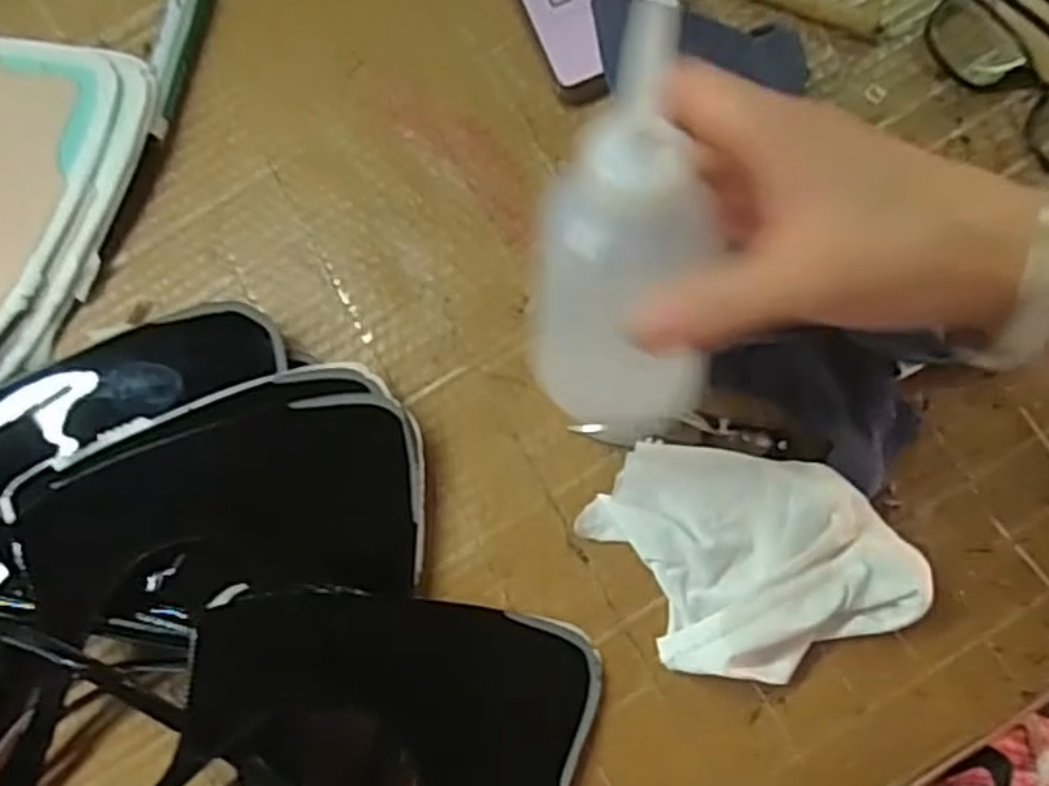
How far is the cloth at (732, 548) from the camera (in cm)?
39.5
